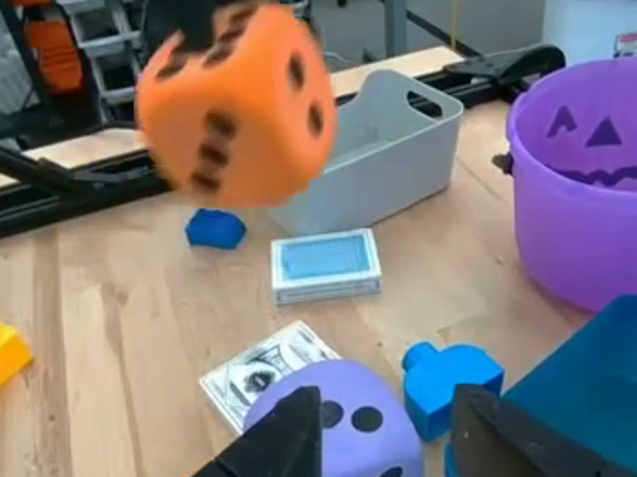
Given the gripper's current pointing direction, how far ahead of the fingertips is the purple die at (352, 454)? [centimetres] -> 15.8
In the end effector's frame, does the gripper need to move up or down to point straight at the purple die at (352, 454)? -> down
